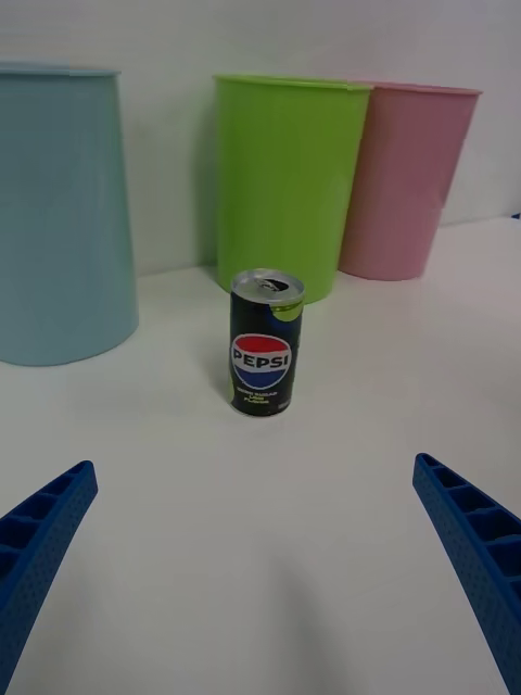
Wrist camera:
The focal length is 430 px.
the point at <503, 283> distance to camera ... 589 millimetres
distance camera to the point at <215, 646> ... 194 millimetres
the point at <419, 281> camera depth ... 583 millimetres
sensor-to-point at <296, 187> distance ... 424 millimetres
true distance the point at <86, 597> to the point at <503, 283> ... 609 millimetres
the point at <86, 597> depth estimate ... 211 millimetres
distance camera to the point at <434, 26> ... 568 millimetres
range to the point at <104, 620> ... 202 millimetres
